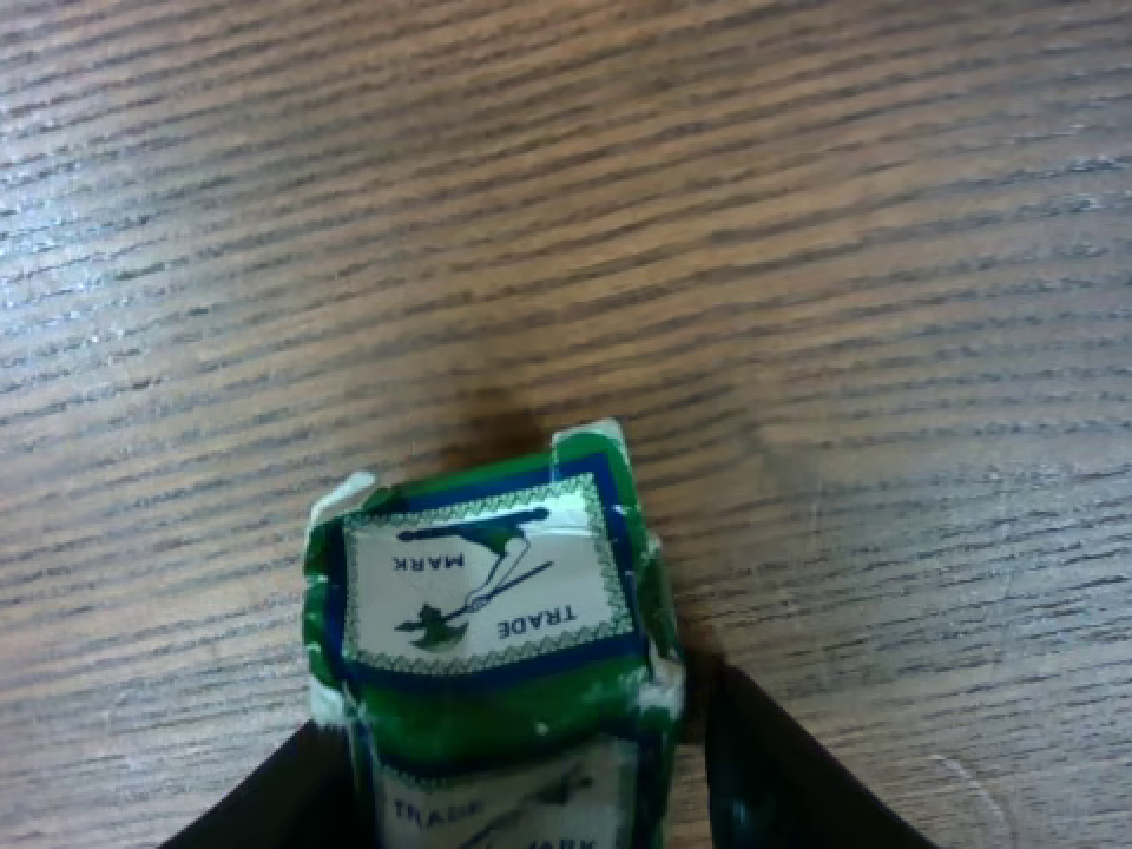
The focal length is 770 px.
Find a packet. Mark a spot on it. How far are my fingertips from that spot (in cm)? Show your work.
Where the fingertips would meet: at (552, 703), depth ~ 9.5 cm
Packet: at (496, 649), depth ~ 6.4 cm
Forward = object depth - fingertip depth = 6.4 - 9.5 = -3.1 cm
Right of the fingertips ~ -0.5 cm
Down from the fingertips ~ -1.6 cm
Total distance = sqrt(forward**2 + right**2 + down**2) = sqrt((-3.1)**2 + (-0.5)**2 + (-1.6)**2) = 3.5 cm
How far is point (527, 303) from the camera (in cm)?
8.2
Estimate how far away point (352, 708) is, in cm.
6.5
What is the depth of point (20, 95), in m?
0.076
